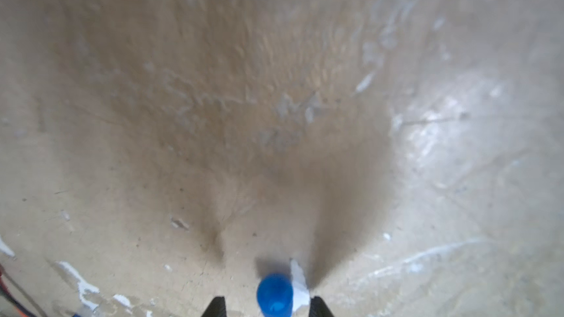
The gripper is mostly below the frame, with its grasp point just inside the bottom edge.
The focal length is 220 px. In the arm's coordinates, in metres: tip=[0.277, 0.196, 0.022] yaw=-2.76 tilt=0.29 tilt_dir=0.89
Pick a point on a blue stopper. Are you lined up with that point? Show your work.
Blue stopper: pixel (275, 291)
Where the gripper would land: (267, 310)
Error right in the picture ≈ 0.002 m
Error up in the picture ≈ 0.007 m
Picture right, in the arm's axes = (cos(yaw), sin(yaw)) = (cos(-2.76), sin(-2.76)) = (-0.928, -0.372)
Picture up, in the arm's axes = (-sin(yaw), cos(yaw)) = (0.372, -0.928)
Move = error right × picture right + error up × picture up = 0.002 × (-0.928, -0.372) + 0.007 × (0.372, -0.928) = (0.001, -0.007) m
Target = tip + move = (0.277, 0.196) + (0.001, -0.007) = (0.278, 0.189) m
Distance to move = √(0.001² + (-0.007)²) = 0.007 m
Lined up (within 0.02 m)? 0.007 < 0.02, so yes
